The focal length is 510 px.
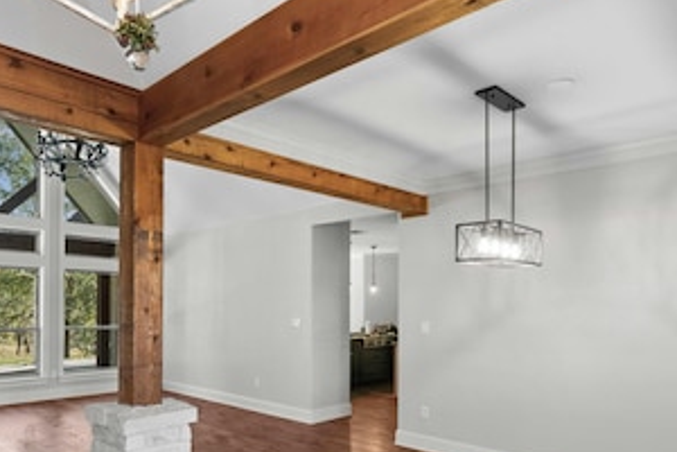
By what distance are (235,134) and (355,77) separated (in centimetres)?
99

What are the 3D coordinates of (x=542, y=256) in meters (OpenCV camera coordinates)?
(1.62, 0.32, 4.71)

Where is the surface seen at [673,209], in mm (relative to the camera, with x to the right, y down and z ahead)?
(2293, -47, 4262)

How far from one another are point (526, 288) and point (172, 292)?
520cm

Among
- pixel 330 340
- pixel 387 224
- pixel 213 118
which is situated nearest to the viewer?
pixel 213 118

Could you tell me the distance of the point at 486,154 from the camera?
14.8ft

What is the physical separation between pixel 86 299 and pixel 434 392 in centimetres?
556

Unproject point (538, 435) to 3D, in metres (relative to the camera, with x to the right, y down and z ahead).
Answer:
(1.61, 1.79, 4.47)

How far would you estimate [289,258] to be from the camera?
21.4 feet

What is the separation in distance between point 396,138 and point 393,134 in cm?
9

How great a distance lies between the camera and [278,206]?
21.6 ft

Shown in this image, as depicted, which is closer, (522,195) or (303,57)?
(303,57)

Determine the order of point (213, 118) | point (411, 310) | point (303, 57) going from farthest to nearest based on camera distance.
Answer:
1. point (411, 310)
2. point (213, 118)
3. point (303, 57)

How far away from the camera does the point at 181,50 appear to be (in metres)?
2.78

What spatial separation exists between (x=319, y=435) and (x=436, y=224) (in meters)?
2.51

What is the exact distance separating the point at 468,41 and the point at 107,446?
287 cm

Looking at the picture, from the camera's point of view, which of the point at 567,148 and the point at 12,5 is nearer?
the point at 12,5

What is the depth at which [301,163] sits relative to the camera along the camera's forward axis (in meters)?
4.31

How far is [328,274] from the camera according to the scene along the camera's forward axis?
21.4 ft

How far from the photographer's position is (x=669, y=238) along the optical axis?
4243mm

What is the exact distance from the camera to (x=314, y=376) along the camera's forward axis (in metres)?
6.04

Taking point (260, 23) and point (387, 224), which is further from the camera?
point (387, 224)

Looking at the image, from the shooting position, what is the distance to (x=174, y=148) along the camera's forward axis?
11.0 feet
